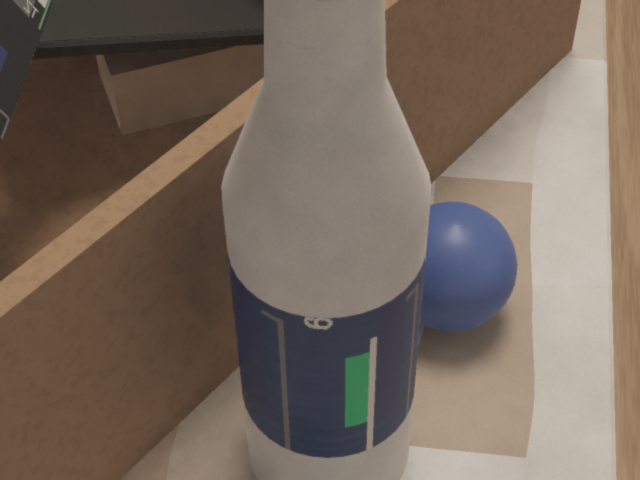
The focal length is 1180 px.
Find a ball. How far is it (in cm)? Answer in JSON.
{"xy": [465, 267], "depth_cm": 43.8}
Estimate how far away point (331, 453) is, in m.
0.388
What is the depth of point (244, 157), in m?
0.318
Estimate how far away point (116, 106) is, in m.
0.537
